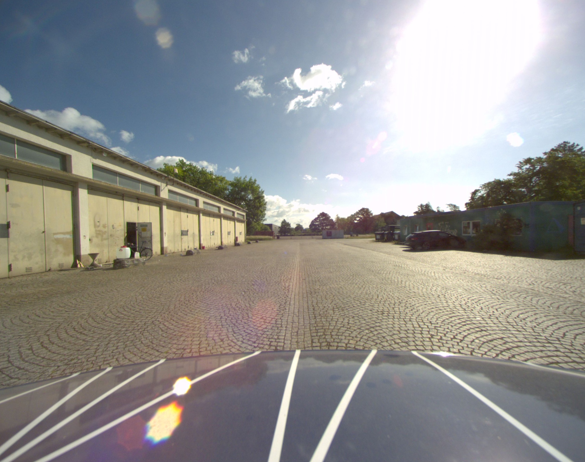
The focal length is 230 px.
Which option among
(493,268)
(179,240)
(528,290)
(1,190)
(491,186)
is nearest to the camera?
(528,290)

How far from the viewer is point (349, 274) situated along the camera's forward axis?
9.17 m

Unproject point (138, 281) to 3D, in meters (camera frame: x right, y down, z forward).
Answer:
(-5.23, 1.73, 7.75)

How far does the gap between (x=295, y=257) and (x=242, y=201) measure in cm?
2864

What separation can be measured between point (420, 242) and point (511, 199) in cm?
3311

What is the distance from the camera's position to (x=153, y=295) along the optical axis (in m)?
6.10

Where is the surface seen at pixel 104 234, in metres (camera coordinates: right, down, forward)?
(-9.31, 0.17, 11.43)

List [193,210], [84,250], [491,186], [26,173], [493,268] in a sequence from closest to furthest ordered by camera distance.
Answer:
[26,173] → [493,268] → [84,250] → [193,210] → [491,186]

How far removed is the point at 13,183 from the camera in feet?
26.2

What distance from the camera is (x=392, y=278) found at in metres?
8.10

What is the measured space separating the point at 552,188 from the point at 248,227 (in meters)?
47.9

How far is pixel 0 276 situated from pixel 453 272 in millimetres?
16355

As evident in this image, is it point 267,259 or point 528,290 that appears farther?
point 267,259

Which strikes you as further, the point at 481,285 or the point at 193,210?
the point at 193,210

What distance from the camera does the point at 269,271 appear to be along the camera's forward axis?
9.87 metres

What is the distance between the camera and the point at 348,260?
1347cm

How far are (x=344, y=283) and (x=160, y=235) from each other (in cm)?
1386

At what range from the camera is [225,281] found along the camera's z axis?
7829mm

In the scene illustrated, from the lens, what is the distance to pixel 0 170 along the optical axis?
7705mm

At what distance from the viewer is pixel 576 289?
607 cm

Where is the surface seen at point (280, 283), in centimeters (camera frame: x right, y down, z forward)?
(-41, 177, 764)

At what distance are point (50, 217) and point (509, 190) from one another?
52.2 metres
